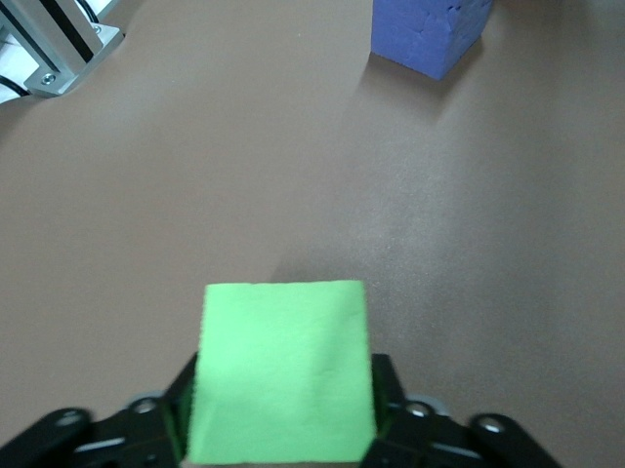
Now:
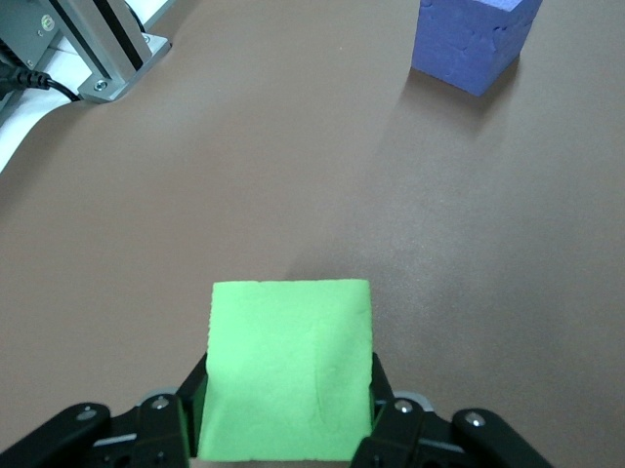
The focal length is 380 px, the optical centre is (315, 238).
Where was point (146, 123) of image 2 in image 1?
[98, 117]
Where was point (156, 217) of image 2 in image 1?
[107, 216]
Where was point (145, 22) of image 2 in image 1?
[98, 12]
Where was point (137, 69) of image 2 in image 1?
[87, 61]
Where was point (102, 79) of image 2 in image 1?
[49, 72]
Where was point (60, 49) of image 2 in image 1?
[8, 42]
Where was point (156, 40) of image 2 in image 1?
[108, 30]
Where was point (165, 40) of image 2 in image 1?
[117, 30]
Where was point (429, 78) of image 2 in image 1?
[389, 62]
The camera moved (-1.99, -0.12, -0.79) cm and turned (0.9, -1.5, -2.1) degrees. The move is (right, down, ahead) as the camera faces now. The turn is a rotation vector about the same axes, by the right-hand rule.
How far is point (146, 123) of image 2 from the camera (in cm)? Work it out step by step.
In image 1: (98, 117)
Lens distortion: small
Corrected for the turn = (98, 117) rotated by (-0.9, 1.5, 2.1) degrees = (116, 118)
Parallax in x = 116 - 146 = -30 px
Pixels from centre = 116 - 315 = -199 px
Depth = (focal length · move right - pixels from centre · move ahead) / parallax = (380 · (-1.99) - (-199) · (-0.79)) / (-30) = (-756.2 - 157.21) / (-30) = -913.41 / (-30) = 30.4 cm
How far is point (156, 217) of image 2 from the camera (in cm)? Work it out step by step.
In image 1: (107, 216)
Lens distortion: small
Corrected for the turn = (107, 216) rotated by (-0.9, 1.5, 2.1) degrees = (121, 215)
Parallax in x = 121 - 156 = -35 px
Pixels from centre = 121 - 315 = -194 px
Depth = (focal length · move right - pixels from centre · move ahead) / parallax = (380 · (-1.99) - (-194) · (-0.79)) / (-35) = (-756.2 - 153.26) / (-35) = -909.46 / (-35) = 26.0 cm
